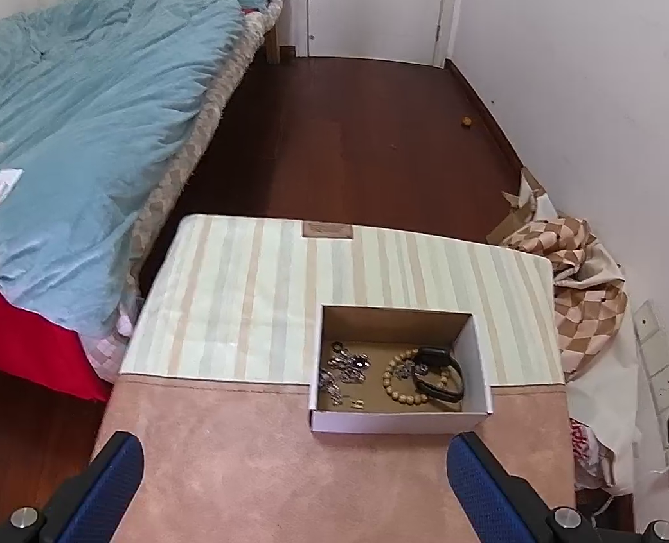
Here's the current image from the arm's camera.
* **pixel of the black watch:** (437, 374)
